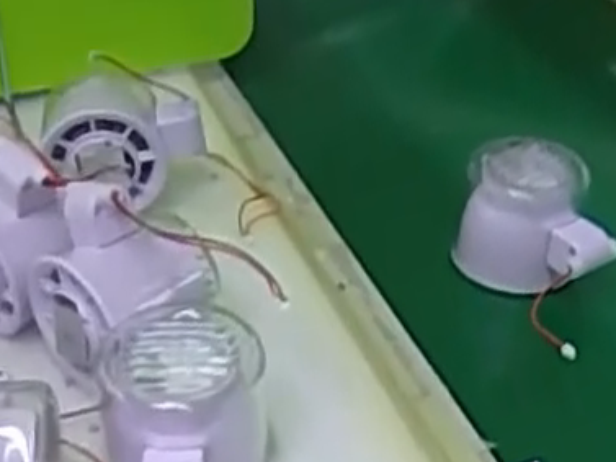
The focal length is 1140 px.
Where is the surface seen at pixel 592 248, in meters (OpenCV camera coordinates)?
(0.129, 0.008, 0.515)

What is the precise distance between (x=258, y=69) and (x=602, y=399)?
0.315 meters

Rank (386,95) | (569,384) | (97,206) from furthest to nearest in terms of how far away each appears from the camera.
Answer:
(386,95), (569,384), (97,206)

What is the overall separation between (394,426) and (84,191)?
0.150 meters

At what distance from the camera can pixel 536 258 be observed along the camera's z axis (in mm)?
523

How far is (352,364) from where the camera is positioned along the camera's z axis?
1.549 ft

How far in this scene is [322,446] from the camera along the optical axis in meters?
0.428

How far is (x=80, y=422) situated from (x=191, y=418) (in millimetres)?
75

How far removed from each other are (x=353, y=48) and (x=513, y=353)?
0.527 m

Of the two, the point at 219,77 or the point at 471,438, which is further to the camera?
the point at 219,77

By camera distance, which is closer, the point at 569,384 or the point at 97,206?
the point at 97,206

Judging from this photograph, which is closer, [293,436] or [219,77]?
[293,436]

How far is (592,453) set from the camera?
24.11 inches

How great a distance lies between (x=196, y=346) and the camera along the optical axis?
40.2 cm

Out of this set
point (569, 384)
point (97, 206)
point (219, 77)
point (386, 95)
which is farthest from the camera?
point (386, 95)

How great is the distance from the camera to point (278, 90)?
2.588 feet

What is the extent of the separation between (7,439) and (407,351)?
0.182m

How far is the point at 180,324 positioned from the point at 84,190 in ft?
0.236

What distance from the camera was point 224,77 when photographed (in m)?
0.693

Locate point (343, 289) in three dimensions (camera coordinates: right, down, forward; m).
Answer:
(0.016, 0.027, 0.519)

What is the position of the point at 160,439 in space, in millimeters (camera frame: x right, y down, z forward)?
(-49, 70, 379)

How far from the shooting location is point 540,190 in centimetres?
52.0

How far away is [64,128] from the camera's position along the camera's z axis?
21.33 inches
